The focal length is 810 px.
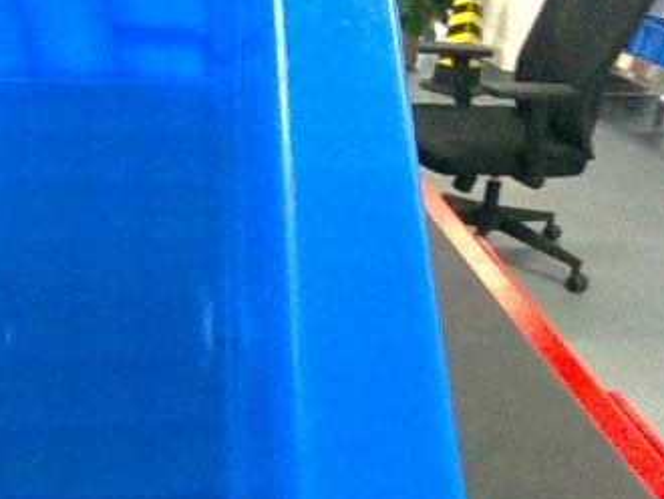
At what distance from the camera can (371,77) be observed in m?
0.10

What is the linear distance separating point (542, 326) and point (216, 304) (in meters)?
0.52

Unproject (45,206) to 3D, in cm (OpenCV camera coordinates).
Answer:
(-9.3, -1.4, 26.1)

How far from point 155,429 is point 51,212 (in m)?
0.08

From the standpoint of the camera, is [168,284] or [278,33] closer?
[278,33]

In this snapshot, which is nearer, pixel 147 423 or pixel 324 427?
pixel 324 427

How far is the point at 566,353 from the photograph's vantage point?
0.69 m

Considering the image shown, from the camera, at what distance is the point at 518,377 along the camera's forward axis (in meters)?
0.64

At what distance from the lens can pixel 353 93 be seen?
0.311 feet

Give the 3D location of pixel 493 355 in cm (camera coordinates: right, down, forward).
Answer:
(13.3, 8.8, 67.2)

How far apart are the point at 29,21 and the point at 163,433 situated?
13.8cm

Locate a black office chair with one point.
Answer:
[536, 75]

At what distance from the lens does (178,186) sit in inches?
10.61

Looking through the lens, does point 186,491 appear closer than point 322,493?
No

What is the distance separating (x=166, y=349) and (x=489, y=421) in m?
0.39

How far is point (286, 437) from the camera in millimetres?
77

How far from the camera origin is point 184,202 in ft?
0.88

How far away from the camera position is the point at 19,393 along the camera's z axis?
0.23m
